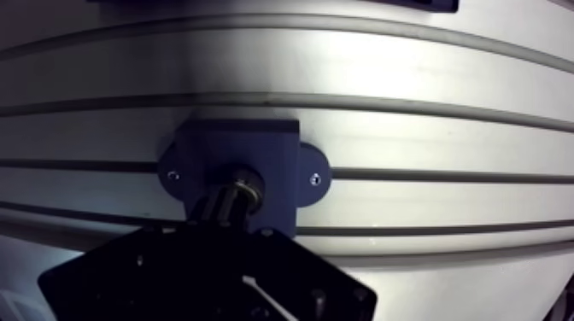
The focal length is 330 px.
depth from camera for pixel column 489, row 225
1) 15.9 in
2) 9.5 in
2
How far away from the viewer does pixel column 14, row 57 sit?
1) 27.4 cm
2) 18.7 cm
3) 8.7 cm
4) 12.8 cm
2
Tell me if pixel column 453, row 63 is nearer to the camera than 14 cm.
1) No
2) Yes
1
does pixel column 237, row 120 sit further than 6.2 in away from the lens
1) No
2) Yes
2
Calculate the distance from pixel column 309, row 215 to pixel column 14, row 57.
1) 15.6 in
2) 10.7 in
2
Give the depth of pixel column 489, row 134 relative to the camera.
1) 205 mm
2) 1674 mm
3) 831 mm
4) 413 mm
1
